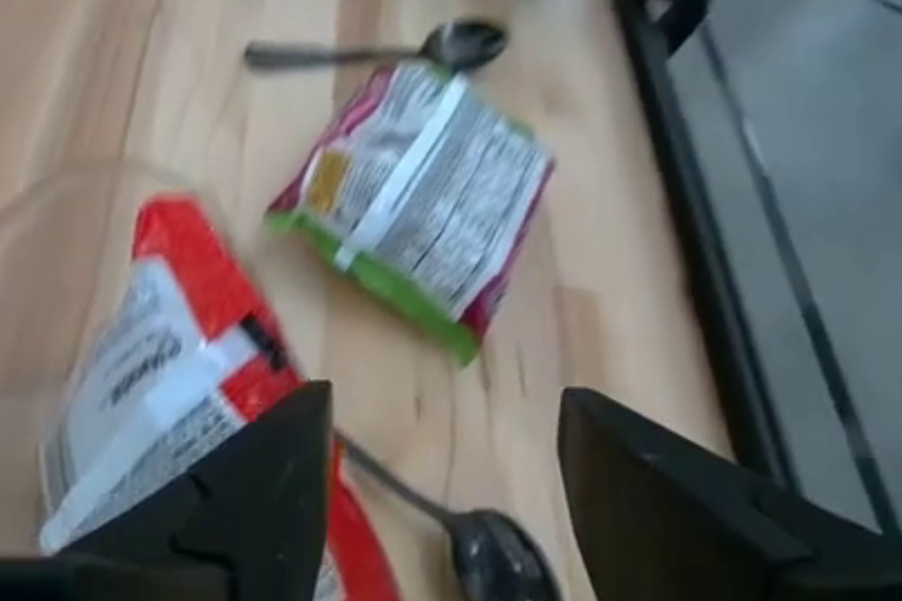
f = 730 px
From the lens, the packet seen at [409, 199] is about 31.4 cm away.
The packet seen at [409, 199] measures 11.1 cm across.
